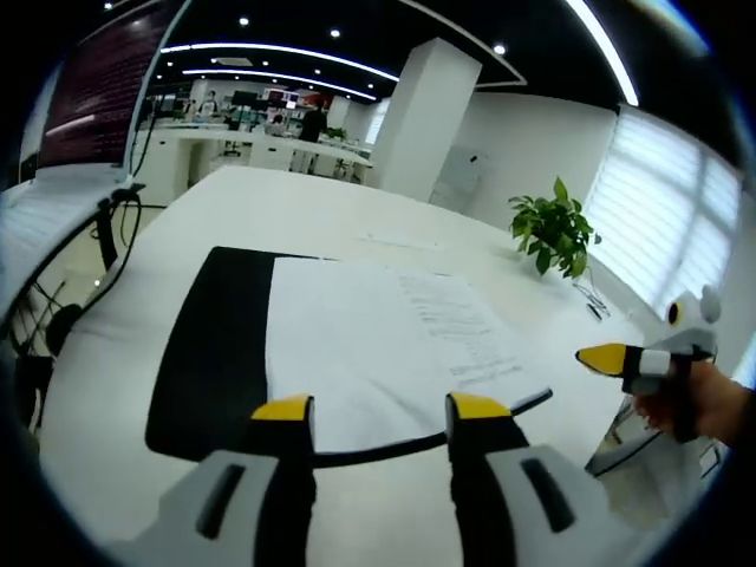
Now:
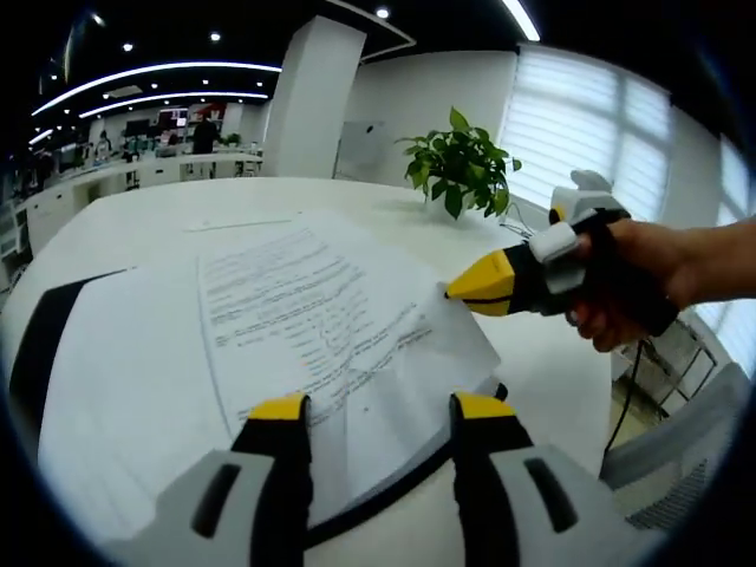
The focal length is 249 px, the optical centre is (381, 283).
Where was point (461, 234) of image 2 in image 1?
[543, 289]
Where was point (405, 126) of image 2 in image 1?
[506, 165]
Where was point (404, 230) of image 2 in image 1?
[506, 279]
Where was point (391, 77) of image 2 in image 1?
[499, 111]
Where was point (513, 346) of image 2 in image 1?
[561, 375]
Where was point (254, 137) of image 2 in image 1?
[358, 135]
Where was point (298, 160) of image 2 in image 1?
[403, 173]
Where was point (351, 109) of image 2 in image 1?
[457, 133]
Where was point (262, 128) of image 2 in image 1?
[367, 128]
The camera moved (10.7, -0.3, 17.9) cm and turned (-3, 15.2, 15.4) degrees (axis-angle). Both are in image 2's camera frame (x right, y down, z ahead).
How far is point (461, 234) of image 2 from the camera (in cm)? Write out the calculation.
In image 1: (543, 289)
Lens distortion: too large to triangulate
Depth by eye ≈ 64.1 cm
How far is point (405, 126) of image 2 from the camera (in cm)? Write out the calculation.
In image 1: (506, 165)
Lens distortion: too large to triangulate
Depth by eye ≈ 265.3 cm
